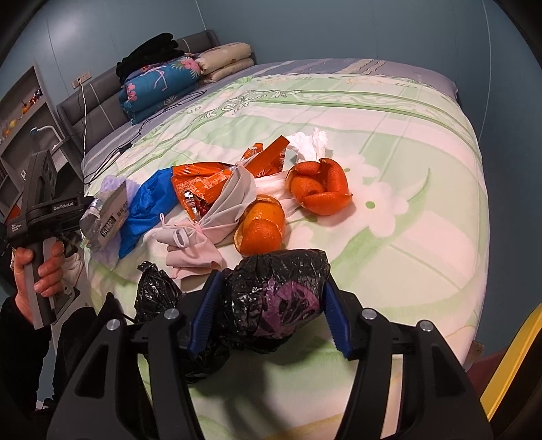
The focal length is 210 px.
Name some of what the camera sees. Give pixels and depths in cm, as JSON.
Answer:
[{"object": "black trash bag", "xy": [277, 298], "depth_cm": 9.1}, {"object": "bed", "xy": [423, 162], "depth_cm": 18.8}]

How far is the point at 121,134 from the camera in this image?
1.151 m

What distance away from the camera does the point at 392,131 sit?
0.248m

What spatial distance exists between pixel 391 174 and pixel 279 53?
6.371 ft

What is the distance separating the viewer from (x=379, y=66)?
0.821m

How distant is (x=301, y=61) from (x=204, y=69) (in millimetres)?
776

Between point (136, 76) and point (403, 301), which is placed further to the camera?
point (136, 76)

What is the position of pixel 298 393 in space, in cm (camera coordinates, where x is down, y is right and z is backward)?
(10.9, 1.8, -9.6)

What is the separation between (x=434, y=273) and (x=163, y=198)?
11.59 inches

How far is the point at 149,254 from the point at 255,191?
0.489 ft

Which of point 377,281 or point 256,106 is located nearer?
point 377,281

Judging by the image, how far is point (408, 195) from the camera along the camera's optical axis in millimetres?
167

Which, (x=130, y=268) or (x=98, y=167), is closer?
(x=130, y=268)

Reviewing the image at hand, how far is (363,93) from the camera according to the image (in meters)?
0.380

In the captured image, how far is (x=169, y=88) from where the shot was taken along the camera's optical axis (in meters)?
1.152

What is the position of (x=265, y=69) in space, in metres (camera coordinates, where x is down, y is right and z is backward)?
(-1.129, -0.037, -1.259)

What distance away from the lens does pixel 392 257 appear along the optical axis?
137mm

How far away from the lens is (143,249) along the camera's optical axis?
22.4cm
